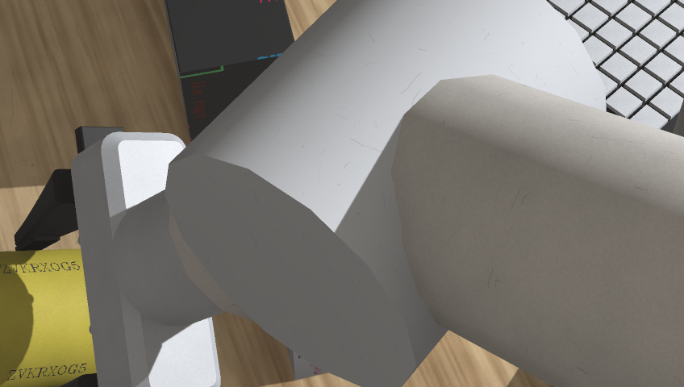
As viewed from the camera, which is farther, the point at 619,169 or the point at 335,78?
the point at 335,78

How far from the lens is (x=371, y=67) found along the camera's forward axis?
1.168ft

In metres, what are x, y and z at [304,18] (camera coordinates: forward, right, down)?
(0.871, -0.024, -0.112)

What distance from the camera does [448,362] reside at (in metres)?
0.733

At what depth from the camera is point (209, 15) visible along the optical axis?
0.746 metres

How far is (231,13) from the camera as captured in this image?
747 mm

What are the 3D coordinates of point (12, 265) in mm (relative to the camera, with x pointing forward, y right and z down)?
(557, -135, 30)

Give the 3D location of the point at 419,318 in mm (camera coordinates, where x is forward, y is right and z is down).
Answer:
(347, 20, 32)

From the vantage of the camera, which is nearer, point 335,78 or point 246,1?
point 335,78

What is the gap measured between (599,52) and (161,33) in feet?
0.900

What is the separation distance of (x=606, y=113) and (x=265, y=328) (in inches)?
5.14

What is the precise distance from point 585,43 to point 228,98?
23.1cm

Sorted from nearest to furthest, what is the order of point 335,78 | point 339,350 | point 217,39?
point 335,78 < point 339,350 < point 217,39

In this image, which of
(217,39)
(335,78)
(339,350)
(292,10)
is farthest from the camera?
(292,10)

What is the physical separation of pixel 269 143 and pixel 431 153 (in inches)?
1.62

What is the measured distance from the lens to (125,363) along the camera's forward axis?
0.480 meters

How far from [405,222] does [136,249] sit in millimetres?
151

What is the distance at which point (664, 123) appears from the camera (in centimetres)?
80.1

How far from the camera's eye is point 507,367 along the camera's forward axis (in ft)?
2.398

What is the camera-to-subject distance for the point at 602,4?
85.3 centimetres

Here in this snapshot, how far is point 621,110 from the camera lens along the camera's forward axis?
806 millimetres
